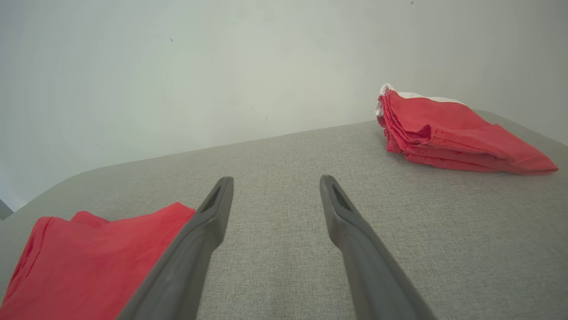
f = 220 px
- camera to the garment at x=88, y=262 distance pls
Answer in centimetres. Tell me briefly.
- Depth: 19.2 cm.
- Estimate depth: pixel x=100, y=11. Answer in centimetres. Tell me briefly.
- I'd say 52.6 cm.
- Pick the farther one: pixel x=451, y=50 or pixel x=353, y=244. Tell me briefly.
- Probably pixel x=451, y=50.
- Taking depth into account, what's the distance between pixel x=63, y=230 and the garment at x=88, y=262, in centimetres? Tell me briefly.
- Roughly 7.1 cm in a straight line.
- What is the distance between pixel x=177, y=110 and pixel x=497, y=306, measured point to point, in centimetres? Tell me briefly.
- That's roughly 72.5 cm.
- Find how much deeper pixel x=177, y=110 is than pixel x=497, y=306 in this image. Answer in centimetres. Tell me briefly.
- Pixel x=177, y=110 is farther by 49.0 cm.
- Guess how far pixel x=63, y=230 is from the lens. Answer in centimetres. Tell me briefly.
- It's about 22.5 cm away.
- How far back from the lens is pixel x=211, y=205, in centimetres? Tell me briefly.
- Maybe 9.0 cm.
